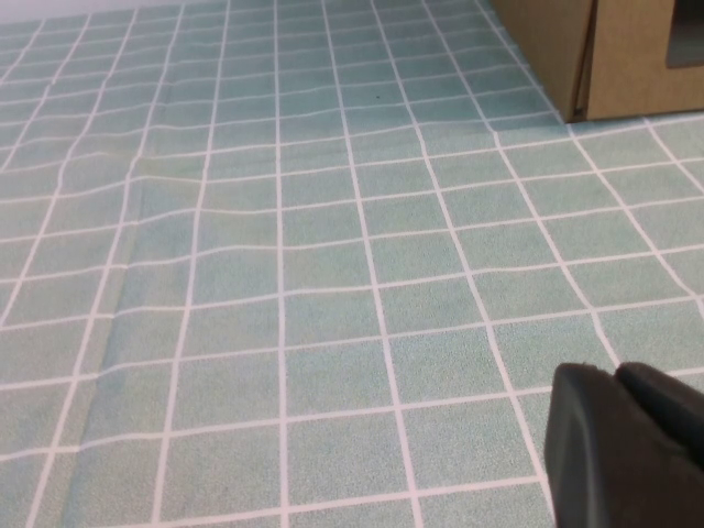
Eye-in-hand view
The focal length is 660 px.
Q: depth of the spot at (80, 350)
Use metres. A rough figure will do. Number only.
A: 0.30
Q: How far is the spot at (333, 361) from me, looking through this camera (metres)? A rough figure will do. Number only.
A: 0.28
Q: Using depth, how far is the spot at (584, 112) from the spot at (333, 361) (metres)? A rough figure will do. Number only.
A: 0.24
Q: Which is the more faraway one, the spot at (561, 238) or the spot at (171, 111)?
A: spot at (171, 111)
